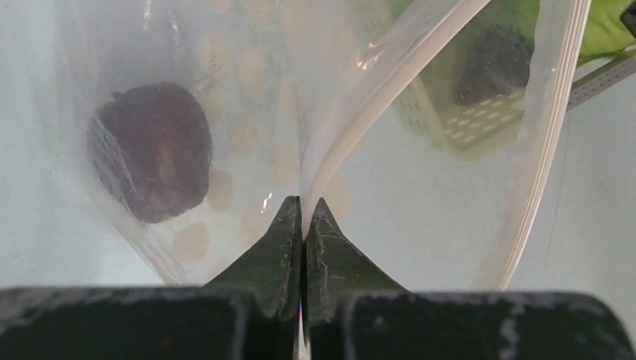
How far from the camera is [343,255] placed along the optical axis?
0.099 meters

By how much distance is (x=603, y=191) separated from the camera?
15.99 inches

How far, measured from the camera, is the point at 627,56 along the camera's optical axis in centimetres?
29.7

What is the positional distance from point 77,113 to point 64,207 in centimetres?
6.7

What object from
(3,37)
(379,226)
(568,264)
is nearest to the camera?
(3,37)

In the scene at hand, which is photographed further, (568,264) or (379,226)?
(568,264)

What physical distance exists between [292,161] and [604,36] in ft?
0.728

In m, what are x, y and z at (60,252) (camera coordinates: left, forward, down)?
(0.182, 0.328, 0.051)

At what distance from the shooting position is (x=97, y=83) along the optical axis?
313mm

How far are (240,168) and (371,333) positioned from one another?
1.035 feet

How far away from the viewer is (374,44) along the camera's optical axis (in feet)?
1.066

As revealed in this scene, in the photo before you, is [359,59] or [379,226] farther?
[379,226]

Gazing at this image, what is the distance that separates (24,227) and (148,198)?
86mm

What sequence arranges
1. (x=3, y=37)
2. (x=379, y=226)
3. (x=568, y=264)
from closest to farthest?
(x=3, y=37)
(x=379, y=226)
(x=568, y=264)

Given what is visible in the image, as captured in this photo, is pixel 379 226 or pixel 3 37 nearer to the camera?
pixel 3 37

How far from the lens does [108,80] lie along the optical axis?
1.028 ft

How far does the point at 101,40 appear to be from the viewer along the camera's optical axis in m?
0.308

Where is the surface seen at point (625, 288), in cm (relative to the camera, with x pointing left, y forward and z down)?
(-28.0, 42.9, 9.8)

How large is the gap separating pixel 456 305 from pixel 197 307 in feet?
0.062

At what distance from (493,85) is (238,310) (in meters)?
0.351

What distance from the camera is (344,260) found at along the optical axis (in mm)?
96

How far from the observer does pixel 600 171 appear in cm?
40.2

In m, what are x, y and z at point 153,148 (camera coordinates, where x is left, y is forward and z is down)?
(0.116, 0.323, -0.022)
